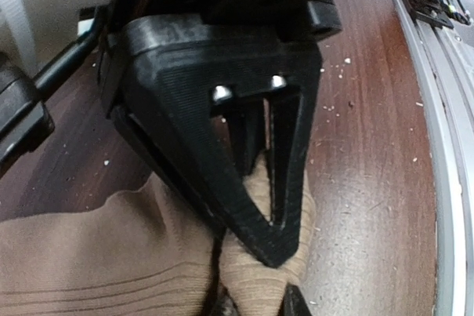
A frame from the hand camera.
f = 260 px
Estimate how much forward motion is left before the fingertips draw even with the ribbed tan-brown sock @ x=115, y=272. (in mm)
7
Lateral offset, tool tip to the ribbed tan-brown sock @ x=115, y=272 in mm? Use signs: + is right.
-66
